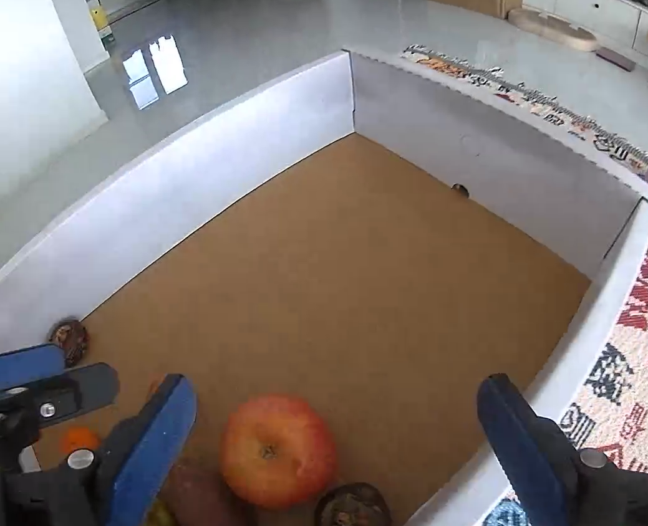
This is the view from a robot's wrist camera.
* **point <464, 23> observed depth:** 77 inches
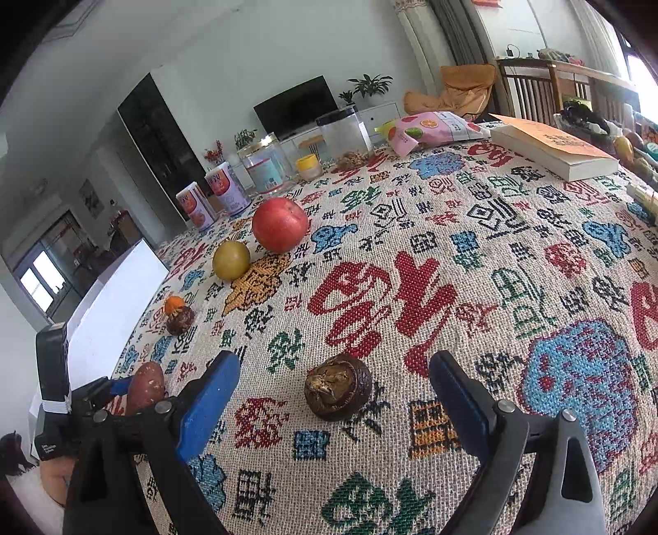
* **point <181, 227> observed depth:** 136 inches
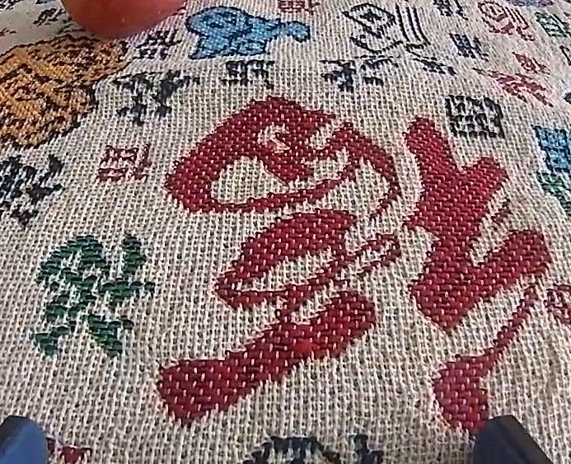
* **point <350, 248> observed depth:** 6 inches
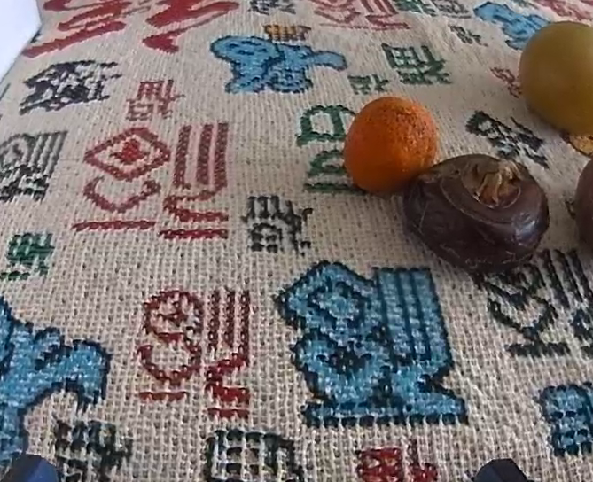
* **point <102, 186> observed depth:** 7 inches
